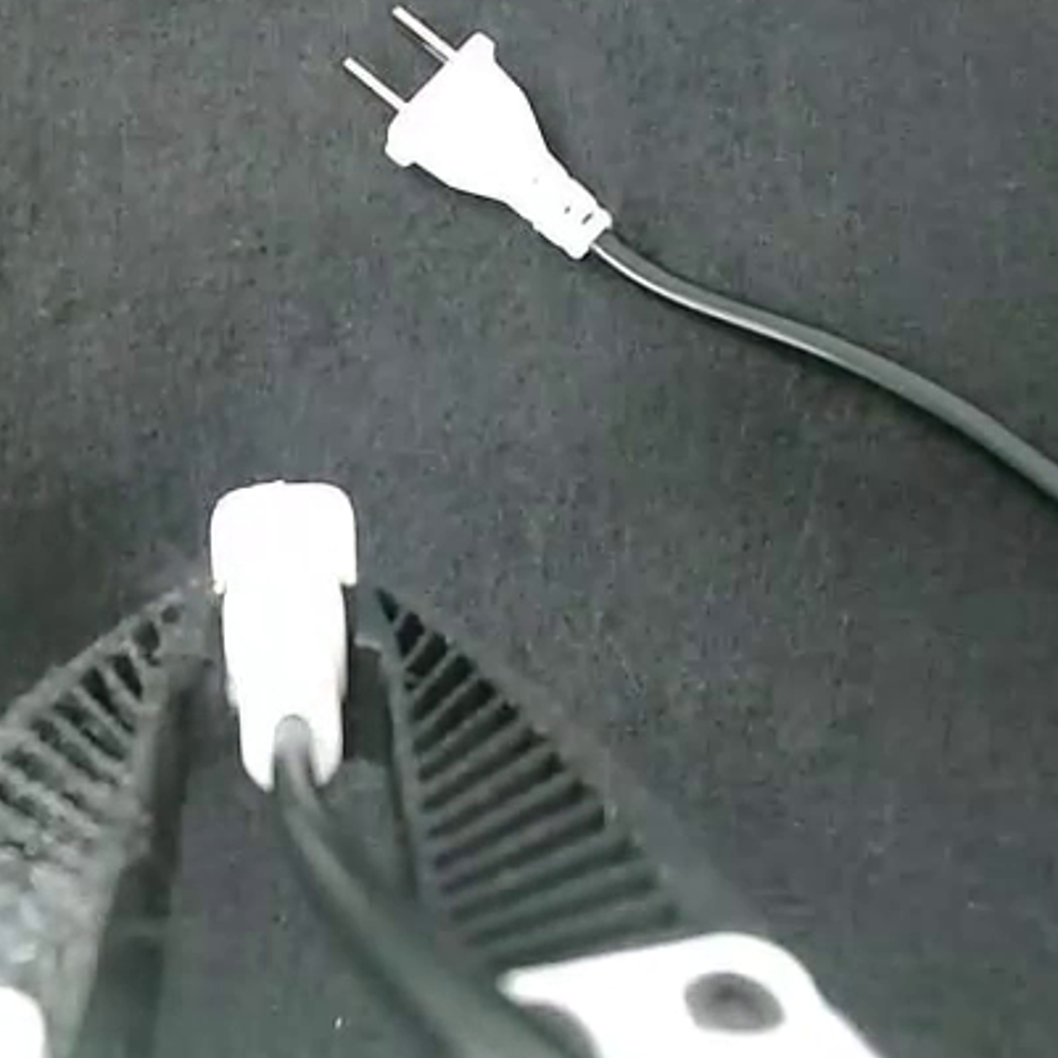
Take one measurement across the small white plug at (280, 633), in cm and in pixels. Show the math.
True span ~ 1.3 cm
Endpoints: (223, 637), (346, 630)
Apparent span = sqrt((346 - 223)**2 + (637 - 630)**2) = 123 px
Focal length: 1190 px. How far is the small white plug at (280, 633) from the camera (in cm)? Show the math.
Distance from the camera = focal length * true span / apparent span = 1190 * 1.3 / 123 = 12.6 cm
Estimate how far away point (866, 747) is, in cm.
18.6
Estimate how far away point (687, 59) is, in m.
0.205
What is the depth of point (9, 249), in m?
0.229
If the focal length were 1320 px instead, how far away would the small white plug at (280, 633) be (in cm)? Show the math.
Distance from the camera = focal length * true span / apparent span = 1320 * 1.3 / 123 = 14.0 cm
